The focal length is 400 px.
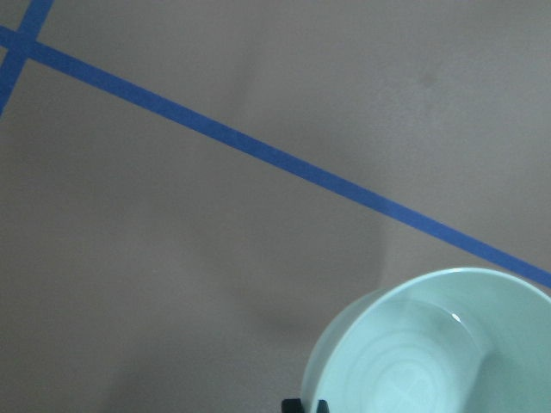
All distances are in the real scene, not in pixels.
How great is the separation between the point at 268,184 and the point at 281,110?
45 mm

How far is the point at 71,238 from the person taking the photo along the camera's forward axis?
0.218 m

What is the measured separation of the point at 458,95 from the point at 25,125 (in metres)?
0.262

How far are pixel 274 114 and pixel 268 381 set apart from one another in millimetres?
160

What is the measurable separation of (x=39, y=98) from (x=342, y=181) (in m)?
0.177

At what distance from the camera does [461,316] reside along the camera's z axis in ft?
0.684

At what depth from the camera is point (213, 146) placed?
233 mm

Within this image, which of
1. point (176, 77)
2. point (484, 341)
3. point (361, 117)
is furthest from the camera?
point (361, 117)

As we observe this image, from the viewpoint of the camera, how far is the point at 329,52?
0.808 ft

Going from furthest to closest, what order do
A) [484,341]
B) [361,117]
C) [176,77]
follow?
[361,117] → [176,77] → [484,341]

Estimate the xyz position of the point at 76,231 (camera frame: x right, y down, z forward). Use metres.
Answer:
(-0.109, 0.013, 0.219)

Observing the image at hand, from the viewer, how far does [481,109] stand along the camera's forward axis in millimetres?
270

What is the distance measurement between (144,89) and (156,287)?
112mm

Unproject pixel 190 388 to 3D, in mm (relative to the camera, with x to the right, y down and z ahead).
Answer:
(-49, 104, 231)

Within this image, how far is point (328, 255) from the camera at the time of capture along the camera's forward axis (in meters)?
0.246

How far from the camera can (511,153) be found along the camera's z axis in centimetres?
27.5

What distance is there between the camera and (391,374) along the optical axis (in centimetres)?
20.7

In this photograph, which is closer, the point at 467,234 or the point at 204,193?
the point at 204,193

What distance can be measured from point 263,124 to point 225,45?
0.165 ft

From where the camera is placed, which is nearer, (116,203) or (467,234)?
(116,203)

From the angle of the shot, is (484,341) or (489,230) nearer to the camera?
(484,341)

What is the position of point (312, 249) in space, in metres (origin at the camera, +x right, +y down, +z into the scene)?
(0.022, 0.025, 0.244)

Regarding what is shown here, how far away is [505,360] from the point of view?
202mm
